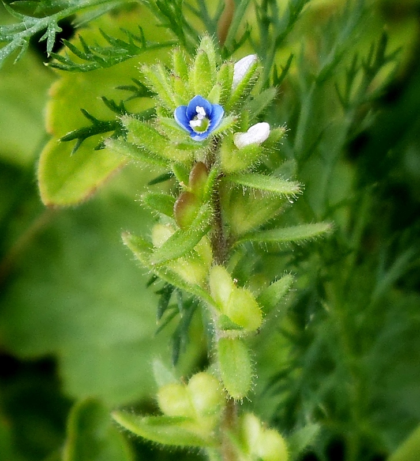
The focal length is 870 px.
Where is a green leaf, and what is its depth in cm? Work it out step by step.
Pixel: (68, 102)
Edges: (58, 204), (119, 14)
Size in the image = sqrt((119 - 58)^2 + (204 - 14)^2) = 200 px
Real size ≈ 1.5 cm
Distance from the camera = focal length * real size / size in the image = 870 * 1.5 / 200 = 6.5 cm
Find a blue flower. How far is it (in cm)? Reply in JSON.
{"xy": [199, 117], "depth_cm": 5.1}
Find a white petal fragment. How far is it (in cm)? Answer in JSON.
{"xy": [252, 135], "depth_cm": 5.1}
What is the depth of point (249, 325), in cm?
5.2
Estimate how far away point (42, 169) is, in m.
0.066
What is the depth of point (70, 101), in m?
0.066
